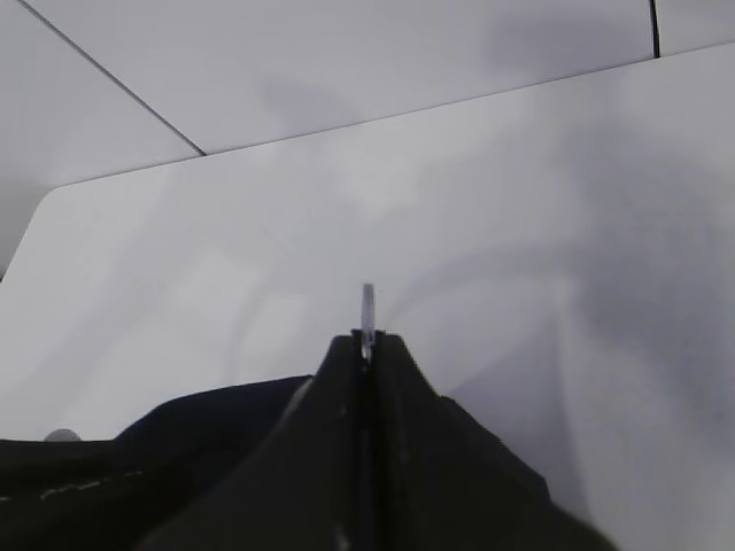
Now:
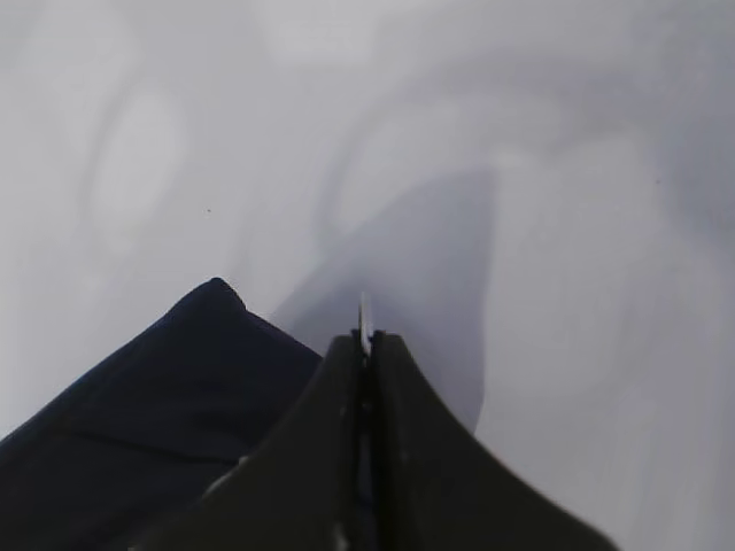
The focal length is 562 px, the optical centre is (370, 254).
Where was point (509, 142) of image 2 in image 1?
[555, 314]
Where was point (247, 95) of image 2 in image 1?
[333, 294]
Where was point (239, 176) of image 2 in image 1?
hidden
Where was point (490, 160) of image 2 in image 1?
[542, 330]
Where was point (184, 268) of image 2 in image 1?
hidden
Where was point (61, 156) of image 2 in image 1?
[177, 357]
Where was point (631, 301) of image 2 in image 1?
[688, 443]
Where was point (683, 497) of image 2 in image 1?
out of view
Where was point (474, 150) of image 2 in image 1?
[527, 323]
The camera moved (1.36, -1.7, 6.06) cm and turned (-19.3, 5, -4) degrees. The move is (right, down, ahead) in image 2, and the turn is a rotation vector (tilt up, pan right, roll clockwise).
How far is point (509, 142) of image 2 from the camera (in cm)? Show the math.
Same point in image 1: (555, 314)
Lens distortion: small
Corrected for the turn = (555, 314) rotated by (19.3, -5, 4) degrees = (506, 134)
Disparity in y = 134 − 142 = -8 px, too small to triangulate
Depth ≈ 27.5 cm
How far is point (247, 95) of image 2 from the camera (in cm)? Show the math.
Same point in image 1: (333, 294)
Lens distortion: small
Corrected for the turn = (333, 294) rotated by (19.3, -5, 4) degrees = (285, 96)
Disparity in x = 285 − 247 = 38 px
Pixels from centre = 285 − 370 = -85 px
Depth = (focal length × move right − pixels from centre × move ahead) ÷ disparity = (562 × 1.36 − (-85) × 6.06) ÷ 38 = (764.32 − (-515.1)) ÷ 38 = 1279.42 ÷ 38 = 33.7 cm
